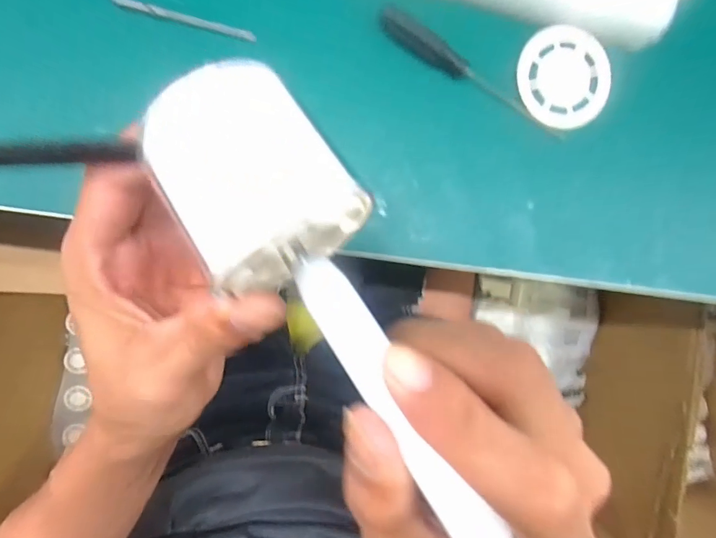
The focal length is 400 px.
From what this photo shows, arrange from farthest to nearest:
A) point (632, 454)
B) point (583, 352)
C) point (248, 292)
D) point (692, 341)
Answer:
point (583, 352) → point (632, 454) → point (692, 341) → point (248, 292)

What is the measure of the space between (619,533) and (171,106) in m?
0.951

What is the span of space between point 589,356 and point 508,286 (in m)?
0.233

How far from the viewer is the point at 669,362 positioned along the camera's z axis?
64.0cm

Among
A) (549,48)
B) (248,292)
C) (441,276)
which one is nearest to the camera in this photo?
(248,292)

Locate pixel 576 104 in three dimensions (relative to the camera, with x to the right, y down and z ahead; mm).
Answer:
(136, -102, 251)

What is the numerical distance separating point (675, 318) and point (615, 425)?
0.239 meters

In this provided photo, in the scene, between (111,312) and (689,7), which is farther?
(689,7)

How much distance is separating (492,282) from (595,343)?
0.242m

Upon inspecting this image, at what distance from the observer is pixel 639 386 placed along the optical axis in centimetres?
68.8

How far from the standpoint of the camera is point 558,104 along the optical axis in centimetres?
25.0

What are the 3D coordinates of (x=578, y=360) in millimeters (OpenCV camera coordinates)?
(450, 186, 821)

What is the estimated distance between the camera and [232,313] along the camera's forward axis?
0.133 m

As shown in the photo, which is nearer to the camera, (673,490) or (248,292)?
(248,292)

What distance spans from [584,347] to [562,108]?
0.694 m

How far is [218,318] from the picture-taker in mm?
134

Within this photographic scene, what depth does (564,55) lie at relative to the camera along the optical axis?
0.815ft

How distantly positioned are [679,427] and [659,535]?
0.544 feet

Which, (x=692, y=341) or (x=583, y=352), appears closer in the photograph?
(x=692, y=341)

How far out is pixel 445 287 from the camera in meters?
0.528

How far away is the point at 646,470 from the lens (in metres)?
0.672

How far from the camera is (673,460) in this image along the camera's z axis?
63.1 cm

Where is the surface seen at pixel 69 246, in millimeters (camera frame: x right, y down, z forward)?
(-109, -9, 152)
